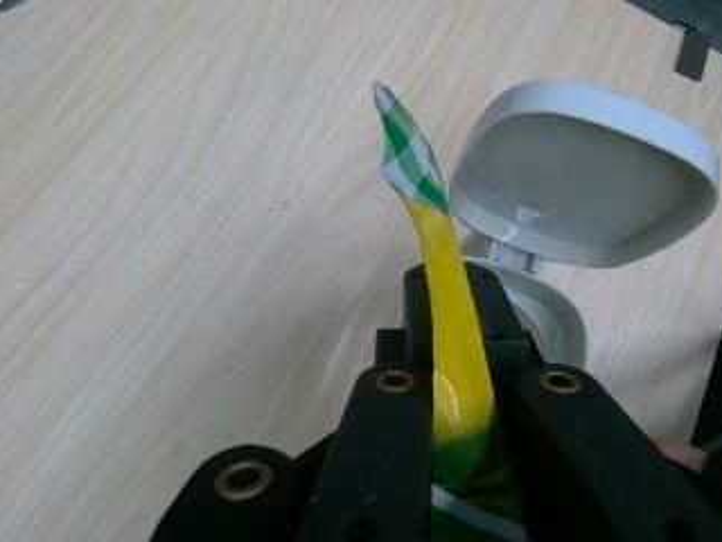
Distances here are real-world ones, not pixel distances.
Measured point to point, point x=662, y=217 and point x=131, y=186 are 10.8 inches apart.
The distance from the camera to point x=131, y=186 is 11.6 inches.
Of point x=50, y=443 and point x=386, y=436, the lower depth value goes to point x=386, y=436.
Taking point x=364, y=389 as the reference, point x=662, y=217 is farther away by 3.1 inches.
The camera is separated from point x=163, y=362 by 10.6 inches.
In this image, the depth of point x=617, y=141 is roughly 5.0 inches.
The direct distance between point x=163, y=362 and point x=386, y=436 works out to 9.3 inches.
